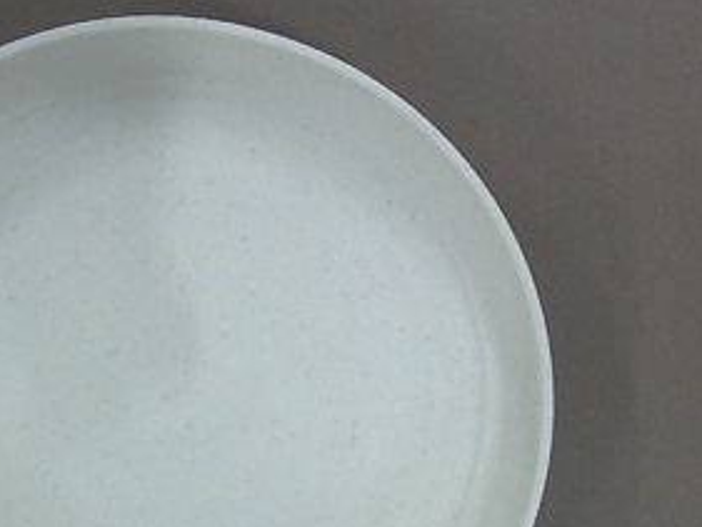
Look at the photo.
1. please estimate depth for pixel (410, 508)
30.7 centimetres
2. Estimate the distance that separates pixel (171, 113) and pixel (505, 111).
9.0 centimetres
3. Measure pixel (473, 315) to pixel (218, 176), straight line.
7.6 centimetres
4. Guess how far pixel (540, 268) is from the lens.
31.7 centimetres
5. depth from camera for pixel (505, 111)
31.5 centimetres
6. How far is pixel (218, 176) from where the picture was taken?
30.2 centimetres
